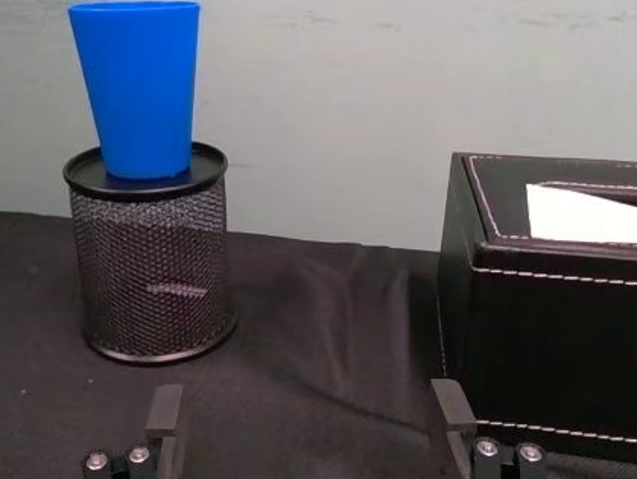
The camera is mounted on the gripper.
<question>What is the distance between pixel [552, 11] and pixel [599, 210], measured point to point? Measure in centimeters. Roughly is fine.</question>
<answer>48</answer>
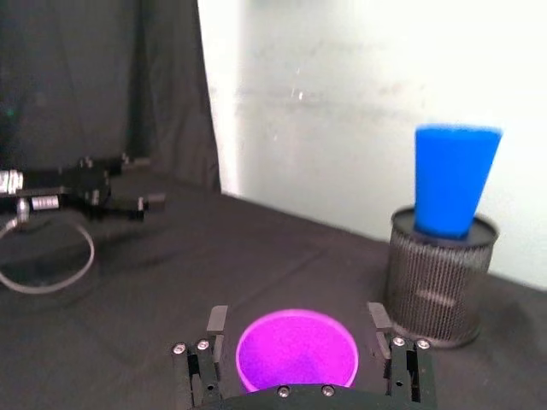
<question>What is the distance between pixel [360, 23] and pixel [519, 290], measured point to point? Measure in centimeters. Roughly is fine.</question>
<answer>60</answer>
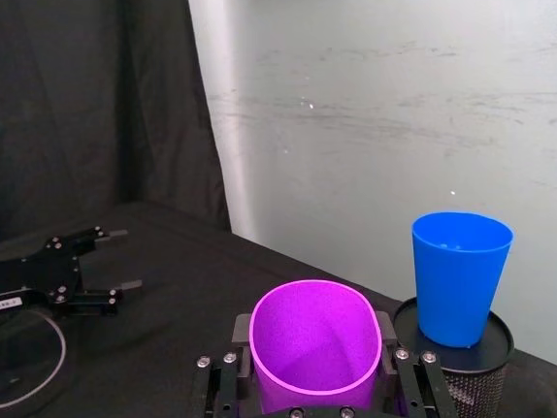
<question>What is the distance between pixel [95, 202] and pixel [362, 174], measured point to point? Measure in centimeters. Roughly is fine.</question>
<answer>58</answer>
